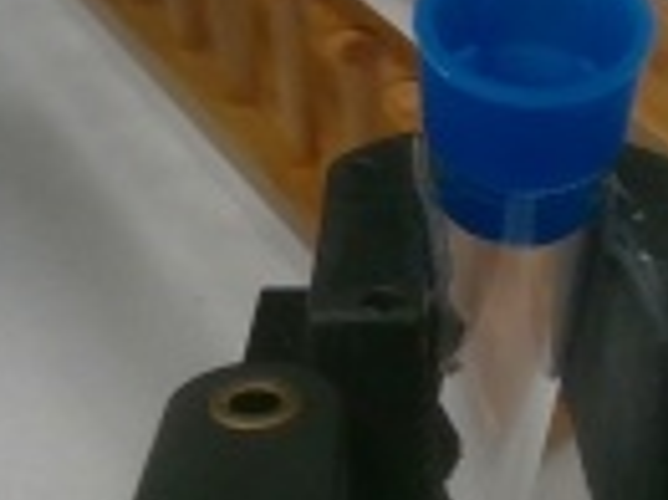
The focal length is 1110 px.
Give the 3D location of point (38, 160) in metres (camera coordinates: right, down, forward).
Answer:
(-0.087, -0.027, 0.331)

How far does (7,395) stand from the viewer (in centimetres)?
27.9

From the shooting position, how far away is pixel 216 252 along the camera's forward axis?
0.31 m

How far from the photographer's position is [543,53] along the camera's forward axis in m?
0.07

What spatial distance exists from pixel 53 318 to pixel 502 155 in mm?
243

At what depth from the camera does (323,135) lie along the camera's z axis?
0.31m

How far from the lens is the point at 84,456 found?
26.7 cm

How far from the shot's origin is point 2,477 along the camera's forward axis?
265 mm

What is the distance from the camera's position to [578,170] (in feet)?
0.23

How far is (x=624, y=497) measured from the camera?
0.09m

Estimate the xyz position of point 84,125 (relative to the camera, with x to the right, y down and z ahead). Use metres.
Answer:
(-0.076, -0.039, 0.340)

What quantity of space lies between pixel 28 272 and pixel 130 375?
46 millimetres

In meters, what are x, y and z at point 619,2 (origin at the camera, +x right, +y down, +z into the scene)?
(0.017, -0.015, 0.063)

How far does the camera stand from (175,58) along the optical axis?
335 millimetres
